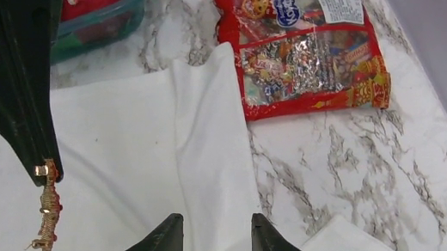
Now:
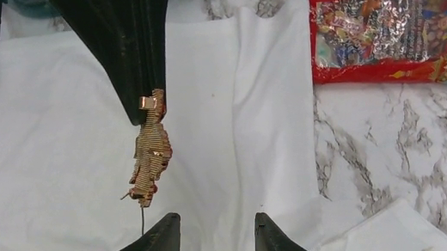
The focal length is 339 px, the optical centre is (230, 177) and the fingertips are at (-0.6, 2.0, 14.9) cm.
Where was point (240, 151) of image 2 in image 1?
[187, 191]
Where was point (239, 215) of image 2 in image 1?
out of view
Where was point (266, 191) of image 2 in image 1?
[216, 225]
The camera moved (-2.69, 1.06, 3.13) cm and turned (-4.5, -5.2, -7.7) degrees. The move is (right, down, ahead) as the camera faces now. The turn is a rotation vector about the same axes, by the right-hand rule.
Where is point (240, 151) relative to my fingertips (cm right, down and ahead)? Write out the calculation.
Match in image 1: (187, 191)
Lens distortion: small
Without the rotation = (187, 191) rotated by (4.5, 5.2, 7.7) degrees = (218, 161)
Parallax in x = 218 - 240 = -22 px
Pixels from centre = 218 - 230 = -12 px
Depth = (focal length * move right - pixels from centre * move ahead) / parallax = (339 * (-2.69) - (-12) * 3.13) / (-22) = (-911.91 - (-37.56)) / (-22) = -874.35 / (-22) = 39.7 cm
Right of the camera = (x - centre x) * depth / focal length = (240 - 230) * 39.7 / 339 = 1.2 cm
Down from the camera = (y - centre y) * depth / focal length = (151 - 177) * 39.7 / 339 = -3.0 cm
From the fingertips = (right, down, depth) - fingertips = (1.2, -3.0, 39.7) - (-0.6, 2.0, 14.9) = (1.8, -5.0, 24.8) cm
Between the fingers? no
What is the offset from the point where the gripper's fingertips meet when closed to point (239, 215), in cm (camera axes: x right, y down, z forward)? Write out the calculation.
Match in image 1: out of view, so can't triangulate
Depth ~ 38.6 cm
Right of the camera = (x - centre x) * depth / focal length = (239 - 230) * 38.6 / 339 = 1.0 cm
Down from the camera = (y - centre y) * depth / focal length = (215 - 177) * 38.6 / 339 = 4.3 cm
From the fingertips = (right, down, depth) - fingertips = (1.0, 4.3, 38.6) - (-0.6, 2.0, 14.9) = (1.6, 2.3, 23.7) cm
Between the fingers? no
